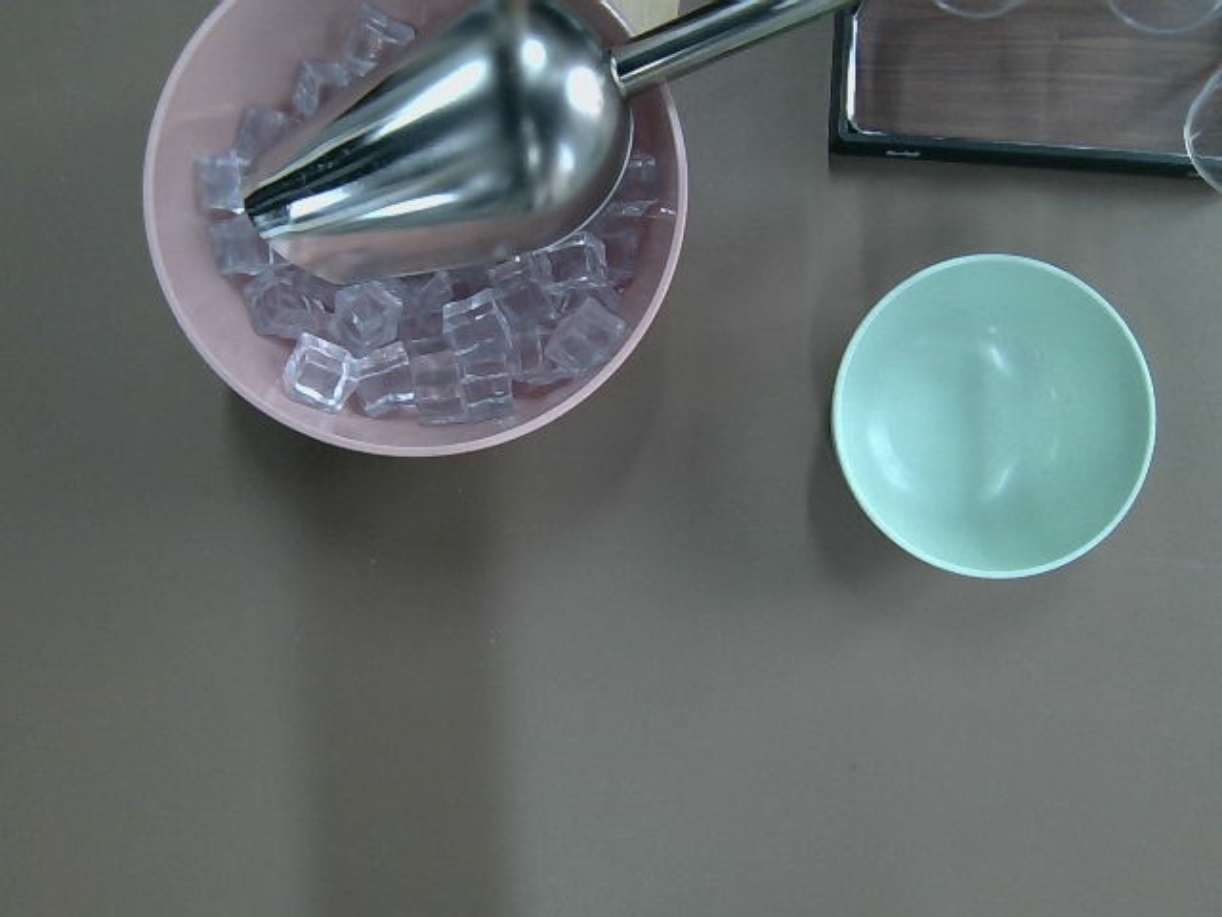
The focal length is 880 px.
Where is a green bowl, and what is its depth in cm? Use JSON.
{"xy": [995, 396], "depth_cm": 40.7}
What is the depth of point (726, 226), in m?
0.42
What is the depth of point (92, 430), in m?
0.41
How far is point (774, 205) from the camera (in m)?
0.42
